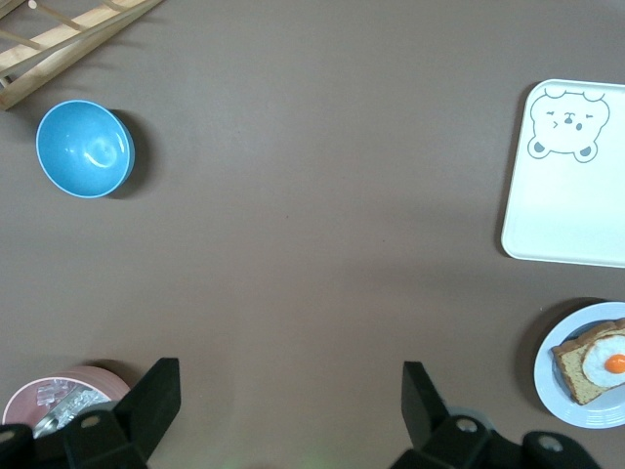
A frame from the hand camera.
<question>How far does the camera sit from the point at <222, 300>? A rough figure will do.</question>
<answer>approx. 624mm</answer>
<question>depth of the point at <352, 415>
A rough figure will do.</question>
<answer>approx. 658mm</answer>
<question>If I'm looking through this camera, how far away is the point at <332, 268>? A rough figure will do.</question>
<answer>approx. 609mm</answer>
